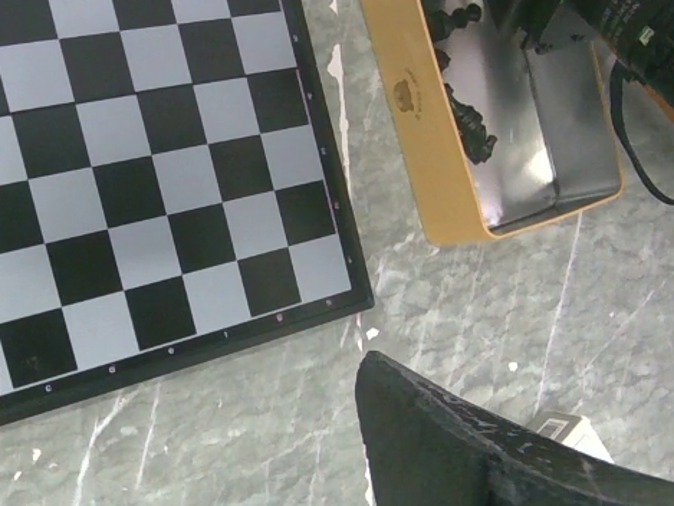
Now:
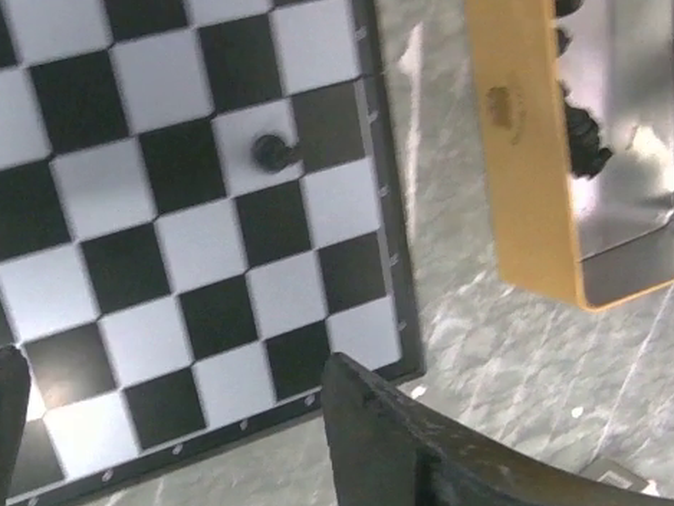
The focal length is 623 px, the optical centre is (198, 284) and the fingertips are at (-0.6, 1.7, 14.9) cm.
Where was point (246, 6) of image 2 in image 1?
[215, 13]
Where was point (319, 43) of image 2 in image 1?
[267, 41]
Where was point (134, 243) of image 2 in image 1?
[137, 172]
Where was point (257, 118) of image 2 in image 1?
[226, 89]
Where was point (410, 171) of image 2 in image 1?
[344, 147]
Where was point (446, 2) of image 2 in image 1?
[356, 30]
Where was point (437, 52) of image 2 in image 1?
[354, 63]
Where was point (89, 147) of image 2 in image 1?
[104, 98]
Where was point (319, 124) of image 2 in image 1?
[271, 97]
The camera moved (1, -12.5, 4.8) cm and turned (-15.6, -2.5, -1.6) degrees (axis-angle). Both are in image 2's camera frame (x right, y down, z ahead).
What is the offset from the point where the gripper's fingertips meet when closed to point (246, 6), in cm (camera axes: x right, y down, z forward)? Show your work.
Match in image 1: (215, 13)
Lens distortion: small
Corrected for the turn = (215, 13) rotated by (15.6, 2.5, 1.6) degrees = (260, -222)
Parallax in y = -222 - 6 = -228 px
Pixels from centre = -222 - 284 = -506 px
Depth = (focal length · move down - pixels from centre · move ahead) / parallax = (623 · (-12.5) - (-506) · 4.8) / (-228) = (-7787.5 - (-2428.8)) / (-228) = -5358.7 / (-228) = 23.5 cm
Right of the camera = (x - centre x) · depth / focal length = (246 - 198) · 23.5 / 623 = 1.8 cm
Down from the camera = (y - centre y) · depth / focal length = (6 - 284) · 23.5 / 623 = -10.5 cm
From the fingertips = (right, down, depth) - fingertips = (1.8, -10.5, 23.5) - (-0.6, 1.7, 14.9) = (2.4, -12.2, 8.6) cm
Between the fingers? no
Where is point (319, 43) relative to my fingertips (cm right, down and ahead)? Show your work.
Match in image 1: (267, 41)
Lens distortion: small
Corrected for the turn = (267, 41) rotated by (15.6, 2.5, 1.6) degrees = (319, -184)
Parallax in y = -184 - 43 = -227 px
Pixels from centre = -184 - 284 = -468 px
Depth = (focal length · move down - pixels from centre · move ahead) / parallax = (623 · (-12.5) - (-468) · 4.8) / (-227) = (-7787.5 - (-2246.4)) / (-227) = -5541.1 / (-227) = 24.4 cm
Right of the camera = (x - centre x) · depth / focal length = (319 - 198) · 24.4 / 623 = 4.7 cm
Down from the camera = (y - centre y) · depth / focal length = (43 - 284) · 24.4 / 623 = -9.4 cm
From the fingertips = (right, down, depth) - fingertips = (4.7, -9.4, 24.4) - (-0.6, 1.7, 14.9) = (5.3, -11.1, 9.5) cm
Between the fingers? no
